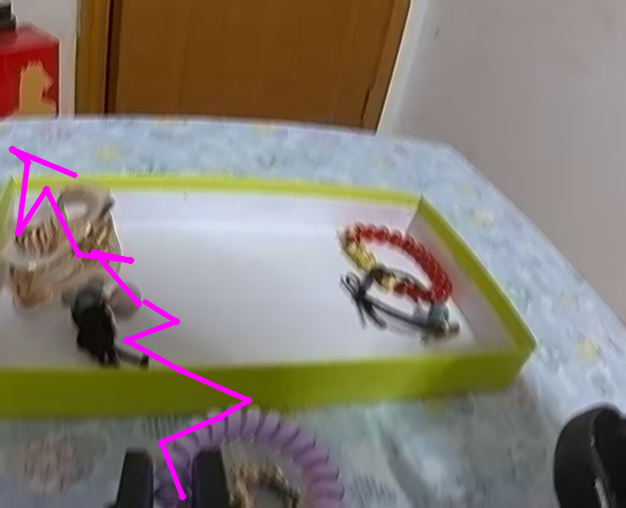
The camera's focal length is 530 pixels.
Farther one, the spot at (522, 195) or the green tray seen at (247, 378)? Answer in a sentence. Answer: Of the spot at (522, 195) and the green tray seen at (247, 378), the one with the larger depth is the spot at (522, 195).
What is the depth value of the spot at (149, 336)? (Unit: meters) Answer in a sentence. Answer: Looking through the camera, the spot at (149, 336) is about 0.24 m away.
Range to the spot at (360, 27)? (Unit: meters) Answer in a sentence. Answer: From the lens, the spot at (360, 27) is about 1.33 m away.
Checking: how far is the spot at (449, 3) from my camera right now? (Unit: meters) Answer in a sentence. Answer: The spot at (449, 3) appears at a camera distance of 1.39 m.
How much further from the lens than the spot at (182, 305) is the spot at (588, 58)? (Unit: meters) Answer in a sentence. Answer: The spot at (588, 58) is farther from the camera than the spot at (182, 305) by 0.87 m.
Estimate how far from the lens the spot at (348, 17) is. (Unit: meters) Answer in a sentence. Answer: The camera is separated from the spot at (348, 17) by 1.28 m.
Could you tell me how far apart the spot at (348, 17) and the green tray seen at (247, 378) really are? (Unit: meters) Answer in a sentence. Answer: The vector from the spot at (348, 17) to the green tray seen at (247, 378) has a length of 1.27 m.
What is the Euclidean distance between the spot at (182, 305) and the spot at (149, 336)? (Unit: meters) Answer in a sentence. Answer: Taking depth into account, the spot at (182, 305) and the spot at (149, 336) are 0.03 m apart.
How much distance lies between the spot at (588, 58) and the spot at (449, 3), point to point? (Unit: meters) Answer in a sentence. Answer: From the spot at (588, 58) to the spot at (449, 3) it is 0.44 m.
